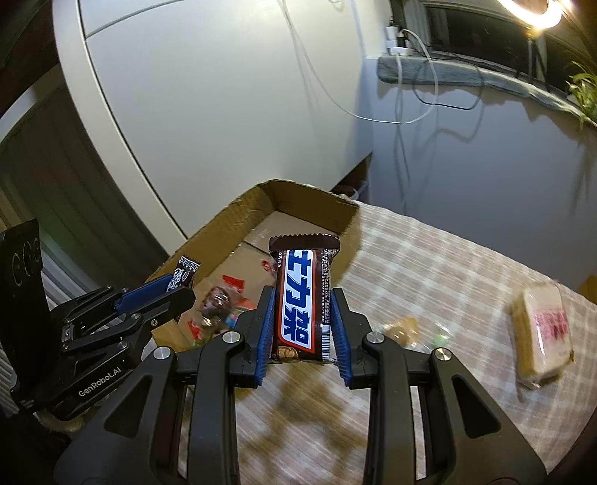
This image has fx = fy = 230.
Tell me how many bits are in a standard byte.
Eight bits
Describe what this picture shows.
A black gripper with blue pads holds a wrapped chocolate bar above a table with a checked cloth, with a cardboard box of snacks and another gripper at the left.
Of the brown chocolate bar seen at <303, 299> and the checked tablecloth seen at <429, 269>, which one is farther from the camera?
the checked tablecloth
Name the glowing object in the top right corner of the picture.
A lit lamp
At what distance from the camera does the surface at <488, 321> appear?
0.177 m
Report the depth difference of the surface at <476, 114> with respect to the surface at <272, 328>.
0.297 m
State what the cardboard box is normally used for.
It is used for holding, storing or carrying things.
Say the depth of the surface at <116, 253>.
0.352 m
